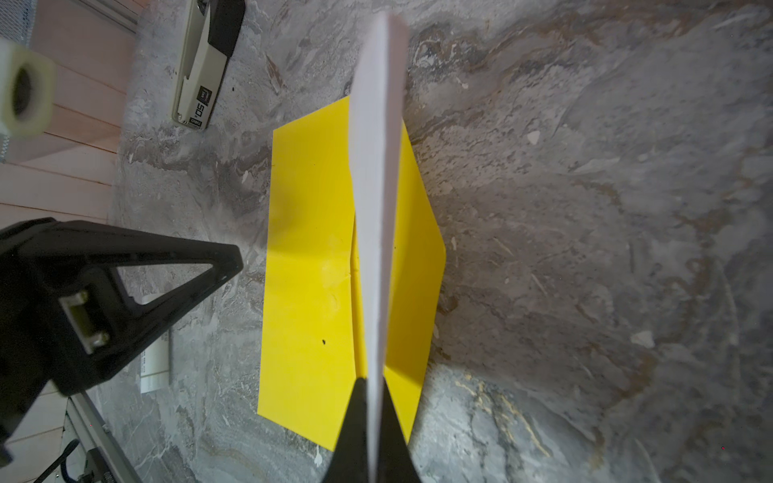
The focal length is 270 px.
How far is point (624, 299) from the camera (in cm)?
10.3
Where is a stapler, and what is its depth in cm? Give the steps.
Pixel: (204, 62)
Endpoints: (180, 57), (226, 66)
Apparent span = √((226 − 180)² + (66 − 57)²) = 47 px
Actual span ≈ 5.4 cm
Distance from the camera = focal length × actual span / apparent span = 270 × 5.4 / 47 = 31.0 cm
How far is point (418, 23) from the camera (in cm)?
16.8
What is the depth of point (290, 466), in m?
0.188
